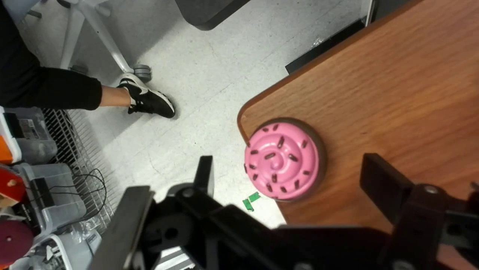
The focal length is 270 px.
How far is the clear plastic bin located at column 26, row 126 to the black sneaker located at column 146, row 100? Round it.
Around 23 inches.

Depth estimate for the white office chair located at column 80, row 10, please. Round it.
Around 40 inches.

